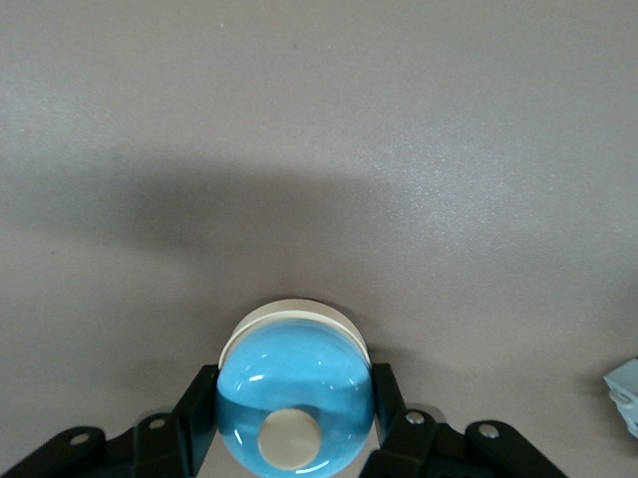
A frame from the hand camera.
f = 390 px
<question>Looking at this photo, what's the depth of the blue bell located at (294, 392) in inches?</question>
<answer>4.7</answer>
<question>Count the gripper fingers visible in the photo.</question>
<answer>There are two gripper fingers visible.</answer>
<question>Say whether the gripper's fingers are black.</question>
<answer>Yes, the gripper's fingers are black.</answer>
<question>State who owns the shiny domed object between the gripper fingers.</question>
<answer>Can't tell from the photo.</answer>
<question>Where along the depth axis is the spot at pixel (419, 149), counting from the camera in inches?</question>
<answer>5.9</answer>
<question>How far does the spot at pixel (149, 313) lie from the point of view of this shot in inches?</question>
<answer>6.2</answer>
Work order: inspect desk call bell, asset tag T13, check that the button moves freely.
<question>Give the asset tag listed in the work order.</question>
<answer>The asset tag listed is T13.</answer>
